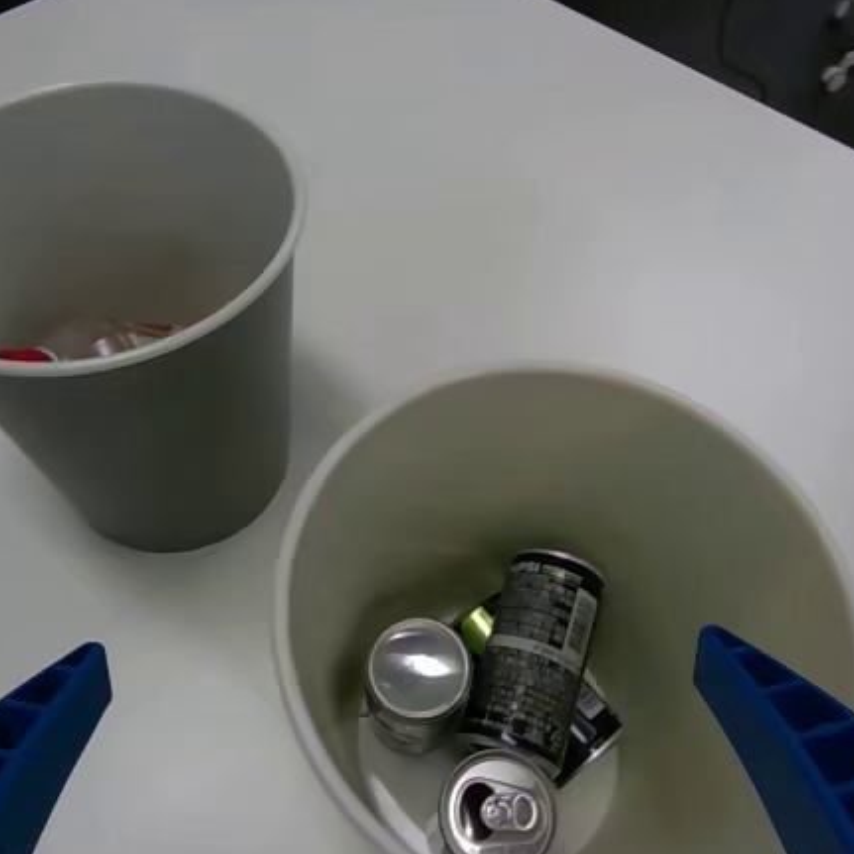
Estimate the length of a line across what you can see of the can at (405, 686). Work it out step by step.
Actual size ≈ 5.0 cm
Edges: (365, 686), (470, 686)
Size in pixels = 470 − 365 = 105 px
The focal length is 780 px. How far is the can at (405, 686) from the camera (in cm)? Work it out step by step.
Distance from the camera = focal length × actual size / size in pixels = 780 × 5.0 / 105 = 37.1 cm
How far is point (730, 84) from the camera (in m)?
2.306
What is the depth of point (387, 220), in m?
0.708
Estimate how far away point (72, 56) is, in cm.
82.9
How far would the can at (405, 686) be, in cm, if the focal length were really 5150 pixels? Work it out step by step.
Distance from the camera = focal length × actual size / size in pixels = 5150 × 5.0 / 105 = 245.2 cm
